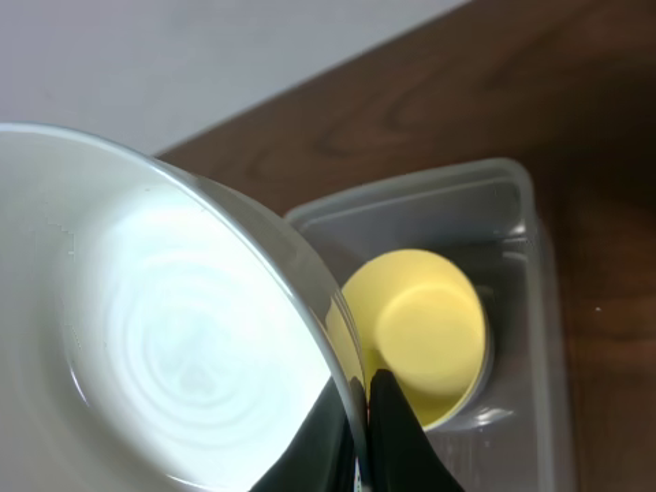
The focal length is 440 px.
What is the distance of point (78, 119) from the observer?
65.8cm

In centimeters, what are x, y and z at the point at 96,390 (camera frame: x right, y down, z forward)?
(-7.7, 4.8, 15.4)

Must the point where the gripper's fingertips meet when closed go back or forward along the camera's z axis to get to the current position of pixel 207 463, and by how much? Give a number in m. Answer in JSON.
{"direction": "forward", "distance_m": 0.053}

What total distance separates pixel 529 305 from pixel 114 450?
0.26 metres

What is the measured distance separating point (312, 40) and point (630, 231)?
36.2 centimetres

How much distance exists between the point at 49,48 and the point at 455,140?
47.0cm

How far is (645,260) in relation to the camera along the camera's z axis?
0.26m

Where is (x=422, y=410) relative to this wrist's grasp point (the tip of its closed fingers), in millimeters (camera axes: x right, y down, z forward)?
(59, 78, 203)

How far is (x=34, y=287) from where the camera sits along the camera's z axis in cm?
14.6

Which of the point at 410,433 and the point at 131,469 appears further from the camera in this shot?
the point at 131,469

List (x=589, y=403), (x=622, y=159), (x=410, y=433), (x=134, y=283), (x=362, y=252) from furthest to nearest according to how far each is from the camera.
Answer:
(x=362, y=252) > (x=622, y=159) > (x=589, y=403) > (x=134, y=283) > (x=410, y=433)

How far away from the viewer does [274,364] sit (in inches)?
5.30

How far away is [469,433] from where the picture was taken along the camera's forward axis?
0.969 feet

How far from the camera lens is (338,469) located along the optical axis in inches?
2.55

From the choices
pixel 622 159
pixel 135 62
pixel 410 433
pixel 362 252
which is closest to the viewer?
pixel 410 433

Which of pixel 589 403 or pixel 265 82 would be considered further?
pixel 265 82

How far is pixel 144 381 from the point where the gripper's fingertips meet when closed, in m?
0.09

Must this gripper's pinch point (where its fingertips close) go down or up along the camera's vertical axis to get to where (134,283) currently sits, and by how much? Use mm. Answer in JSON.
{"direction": "up", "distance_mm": 23}

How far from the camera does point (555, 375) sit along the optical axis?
27.1cm

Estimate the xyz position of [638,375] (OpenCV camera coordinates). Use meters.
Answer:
(0.180, 0.075, 0.242)

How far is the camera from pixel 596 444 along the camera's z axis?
24.6cm

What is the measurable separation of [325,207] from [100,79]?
41.9 centimetres

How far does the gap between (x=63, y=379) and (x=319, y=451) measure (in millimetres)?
124

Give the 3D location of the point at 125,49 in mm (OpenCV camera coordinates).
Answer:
(-228, -221, 512)

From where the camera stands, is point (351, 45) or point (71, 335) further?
point (351, 45)

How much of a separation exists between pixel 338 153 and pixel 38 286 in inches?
13.95

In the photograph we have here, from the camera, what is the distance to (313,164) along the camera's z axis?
48.7 cm
